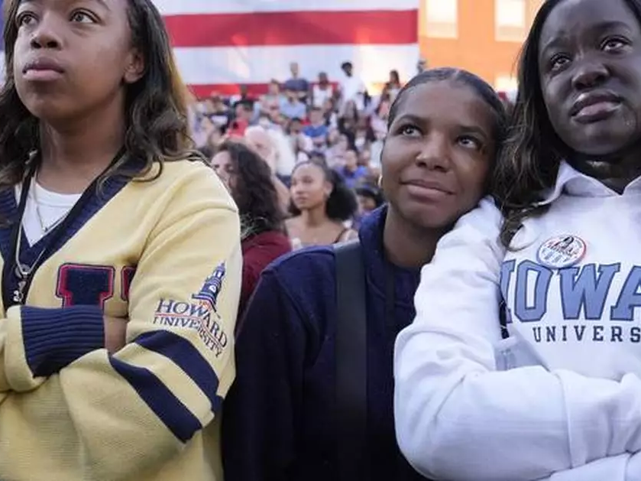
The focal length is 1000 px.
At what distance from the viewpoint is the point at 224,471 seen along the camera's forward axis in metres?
2.09

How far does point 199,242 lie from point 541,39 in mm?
821

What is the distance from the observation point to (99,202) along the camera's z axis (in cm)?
209

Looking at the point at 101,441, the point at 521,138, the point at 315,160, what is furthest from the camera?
the point at 315,160

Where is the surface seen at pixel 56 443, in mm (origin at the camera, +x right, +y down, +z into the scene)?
(-476, 366, 1841)

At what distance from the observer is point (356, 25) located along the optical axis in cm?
685

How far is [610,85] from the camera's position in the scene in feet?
6.33

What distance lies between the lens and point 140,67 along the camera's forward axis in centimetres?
228

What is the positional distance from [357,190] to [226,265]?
589 centimetres

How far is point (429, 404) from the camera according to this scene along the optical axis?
1755 millimetres

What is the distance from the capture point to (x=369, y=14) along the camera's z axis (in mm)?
6793

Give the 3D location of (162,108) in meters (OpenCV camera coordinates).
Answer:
(-0.36, -0.30, 2.29)

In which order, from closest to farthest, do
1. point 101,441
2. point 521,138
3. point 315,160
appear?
point 101,441 < point 521,138 < point 315,160

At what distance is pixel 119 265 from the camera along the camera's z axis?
1991 mm

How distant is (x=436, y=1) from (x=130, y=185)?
14.0 meters

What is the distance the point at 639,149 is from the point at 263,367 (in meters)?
0.90

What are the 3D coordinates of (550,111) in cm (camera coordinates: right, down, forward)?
(47, -27, 204)

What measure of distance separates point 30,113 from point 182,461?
0.90m

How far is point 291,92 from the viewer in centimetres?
850

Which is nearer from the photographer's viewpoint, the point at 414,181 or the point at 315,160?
the point at 414,181

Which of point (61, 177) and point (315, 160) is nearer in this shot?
point (61, 177)

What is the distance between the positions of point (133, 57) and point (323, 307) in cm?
70

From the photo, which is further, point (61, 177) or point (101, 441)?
point (61, 177)
